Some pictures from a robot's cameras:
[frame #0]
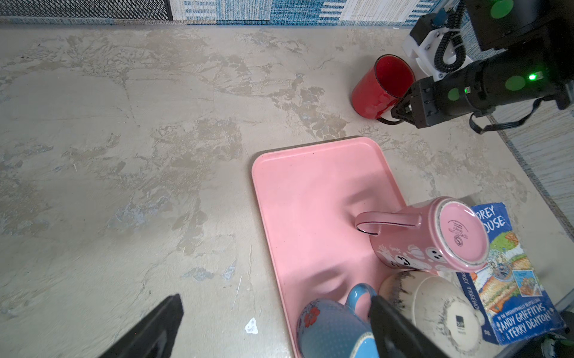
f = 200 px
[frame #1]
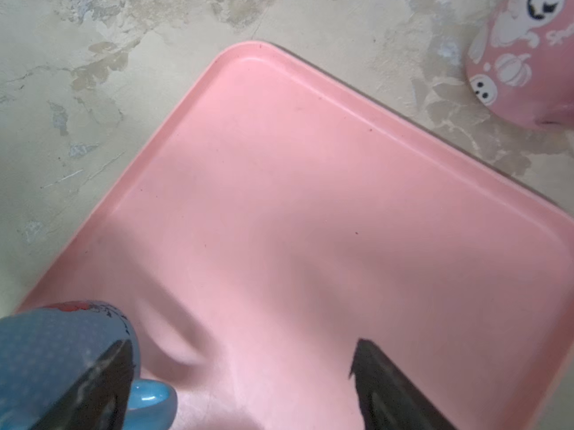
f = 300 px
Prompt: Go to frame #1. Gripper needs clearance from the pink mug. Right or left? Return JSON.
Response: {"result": "left"}

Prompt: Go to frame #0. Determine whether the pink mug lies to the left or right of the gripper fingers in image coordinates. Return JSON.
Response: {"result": "right"}

